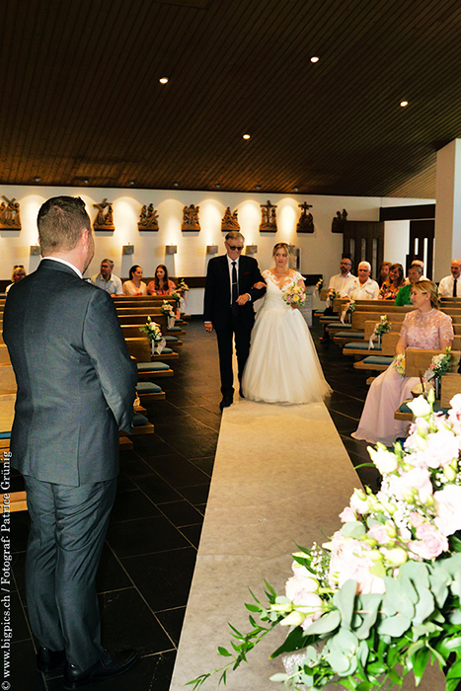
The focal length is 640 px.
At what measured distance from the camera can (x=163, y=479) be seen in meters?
4.44

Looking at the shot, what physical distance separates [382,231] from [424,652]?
1720cm

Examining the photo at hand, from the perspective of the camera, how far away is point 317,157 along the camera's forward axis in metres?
15.0

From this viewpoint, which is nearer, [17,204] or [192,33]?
[192,33]

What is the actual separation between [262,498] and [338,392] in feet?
11.3

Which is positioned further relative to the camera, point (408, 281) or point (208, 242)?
point (208, 242)

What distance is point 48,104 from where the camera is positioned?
1114cm

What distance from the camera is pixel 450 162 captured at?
13812 millimetres

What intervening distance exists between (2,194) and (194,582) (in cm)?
1329

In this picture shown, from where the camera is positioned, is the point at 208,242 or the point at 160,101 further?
the point at 208,242

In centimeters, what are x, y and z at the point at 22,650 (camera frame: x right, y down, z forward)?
(-81, 119, 251)

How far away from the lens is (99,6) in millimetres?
8742

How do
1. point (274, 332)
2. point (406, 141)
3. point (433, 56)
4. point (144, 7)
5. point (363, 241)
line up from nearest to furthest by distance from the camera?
point (274, 332) → point (144, 7) → point (433, 56) → point (406, 141) → point (363, 241)

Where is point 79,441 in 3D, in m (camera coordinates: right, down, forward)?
(-0.48, 0.31, 2.05)

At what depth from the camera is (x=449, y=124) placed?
13.3m

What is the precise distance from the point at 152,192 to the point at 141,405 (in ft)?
33.8

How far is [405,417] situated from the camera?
182 inches

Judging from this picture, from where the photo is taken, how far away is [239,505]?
3914 mm

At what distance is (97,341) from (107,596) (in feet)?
4.79

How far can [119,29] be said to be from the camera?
930 cm

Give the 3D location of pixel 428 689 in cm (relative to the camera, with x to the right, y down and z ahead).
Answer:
(70, 121, 226)

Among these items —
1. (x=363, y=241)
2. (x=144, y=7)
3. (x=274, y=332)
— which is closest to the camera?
(x=274, y=332)

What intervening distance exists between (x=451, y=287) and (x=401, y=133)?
483cm
